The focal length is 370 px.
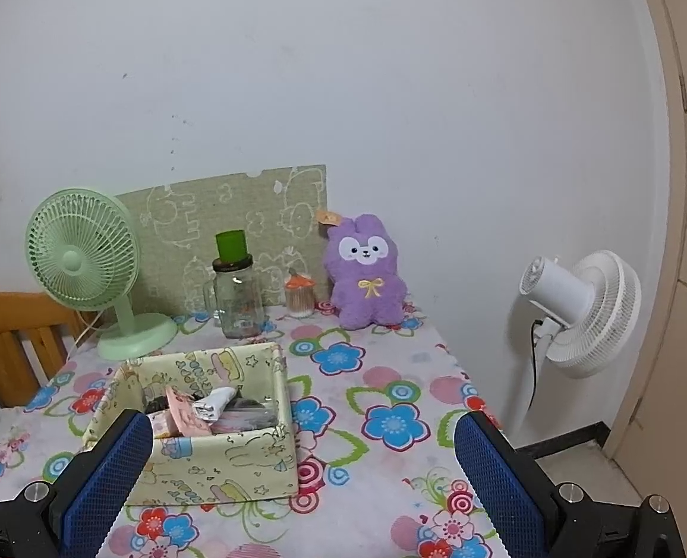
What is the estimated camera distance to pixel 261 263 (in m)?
0.741

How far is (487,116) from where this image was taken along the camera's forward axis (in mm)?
699

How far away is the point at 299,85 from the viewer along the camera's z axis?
635 mm

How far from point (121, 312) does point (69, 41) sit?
0.626 m

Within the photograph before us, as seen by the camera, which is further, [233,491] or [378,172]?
[378,172]

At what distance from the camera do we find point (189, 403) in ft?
1.083

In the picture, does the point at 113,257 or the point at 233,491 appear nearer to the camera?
the point at 233,491

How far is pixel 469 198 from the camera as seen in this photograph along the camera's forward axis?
0.754 m

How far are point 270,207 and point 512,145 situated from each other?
0.552 meters

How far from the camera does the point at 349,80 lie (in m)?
0.644

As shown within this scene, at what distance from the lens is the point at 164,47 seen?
0.561 meters

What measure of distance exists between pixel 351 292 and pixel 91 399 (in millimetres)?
475

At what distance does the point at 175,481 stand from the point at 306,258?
1.766 ft

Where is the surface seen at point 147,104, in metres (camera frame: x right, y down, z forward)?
(-0.378, -0.361, 0.596)

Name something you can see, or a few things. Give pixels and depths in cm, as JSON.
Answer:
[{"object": "yellow bow", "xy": [371, 285], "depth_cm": 63.6}]

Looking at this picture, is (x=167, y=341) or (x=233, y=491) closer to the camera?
(x=233, y=491)

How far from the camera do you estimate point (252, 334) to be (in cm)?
62.8

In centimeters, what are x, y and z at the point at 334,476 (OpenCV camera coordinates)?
(-0.6, 20.0, 33.5)
